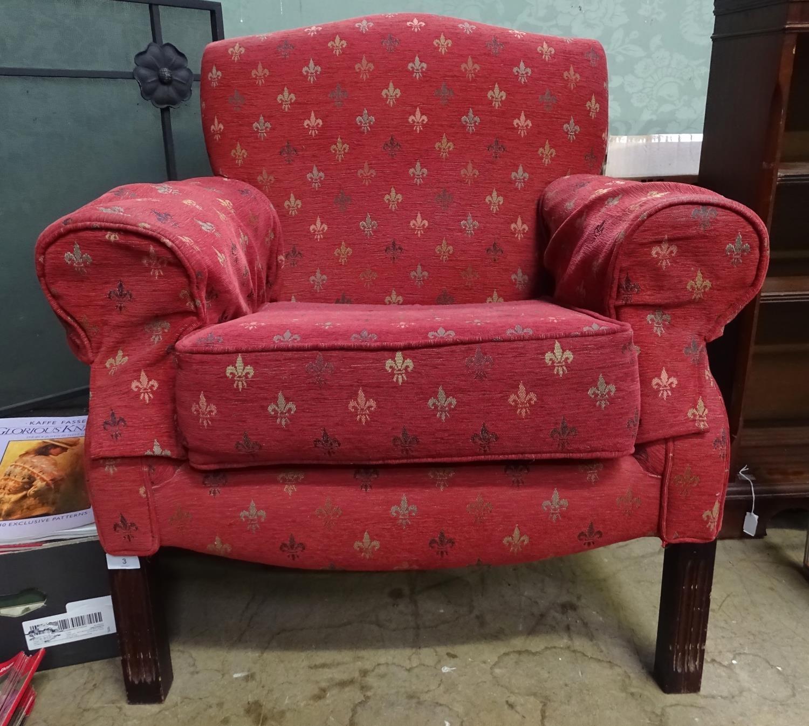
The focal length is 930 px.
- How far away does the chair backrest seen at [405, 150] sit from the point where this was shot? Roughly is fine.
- approximately 142 centimeters
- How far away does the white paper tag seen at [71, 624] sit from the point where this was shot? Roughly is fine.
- approximately 115 centimeters
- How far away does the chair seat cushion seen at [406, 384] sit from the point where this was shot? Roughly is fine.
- approximately 97 centimeters
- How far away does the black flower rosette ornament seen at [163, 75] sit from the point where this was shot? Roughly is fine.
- approximately 157 centimeters
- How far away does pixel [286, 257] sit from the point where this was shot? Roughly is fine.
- approximately 142 centimeters
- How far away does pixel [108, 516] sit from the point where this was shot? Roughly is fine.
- approximately 104 centimeters
